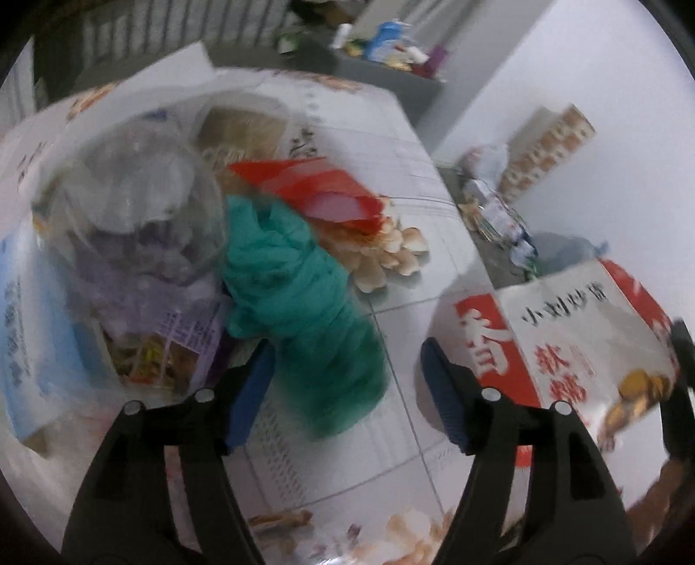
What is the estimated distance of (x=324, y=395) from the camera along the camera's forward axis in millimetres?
114

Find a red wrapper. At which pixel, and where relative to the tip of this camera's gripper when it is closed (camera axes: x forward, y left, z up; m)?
[313, 191], offset (-0.010, 0.017, 0.075)

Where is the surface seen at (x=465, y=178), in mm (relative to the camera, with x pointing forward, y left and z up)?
(1277, -625, 529)

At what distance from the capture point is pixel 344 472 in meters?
0.12

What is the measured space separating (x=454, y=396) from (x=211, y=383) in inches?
4.21

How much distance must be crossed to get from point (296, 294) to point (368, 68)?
0.92 meters

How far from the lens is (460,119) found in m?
1.00

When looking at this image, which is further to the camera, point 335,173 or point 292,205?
point 335,173

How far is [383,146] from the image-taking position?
10.75 inches

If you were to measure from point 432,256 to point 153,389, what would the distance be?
22.0cm

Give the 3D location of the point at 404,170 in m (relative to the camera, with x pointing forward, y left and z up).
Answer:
(0.266, -0.058, 0.114)

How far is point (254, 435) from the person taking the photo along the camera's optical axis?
0.11 m

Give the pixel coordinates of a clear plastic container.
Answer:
[138,204]

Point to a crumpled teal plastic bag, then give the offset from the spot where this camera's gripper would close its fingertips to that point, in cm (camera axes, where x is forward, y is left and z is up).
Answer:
[304, 299], offset (-2.4, 1.8, 2.6)

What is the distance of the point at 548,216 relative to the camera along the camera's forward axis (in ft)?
3.89

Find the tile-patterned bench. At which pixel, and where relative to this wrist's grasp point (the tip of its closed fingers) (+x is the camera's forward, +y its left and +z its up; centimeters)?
[404, 183], offset (12.5, -5.6, 13.0)

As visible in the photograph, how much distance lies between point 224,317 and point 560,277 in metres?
0.23

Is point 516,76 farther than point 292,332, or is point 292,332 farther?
point 516,76

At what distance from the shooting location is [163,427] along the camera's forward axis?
0.182 feet

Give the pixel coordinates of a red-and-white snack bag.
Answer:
(560,347)

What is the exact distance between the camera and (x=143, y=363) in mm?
93

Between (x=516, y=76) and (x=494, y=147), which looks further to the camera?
(x=494, y=147)
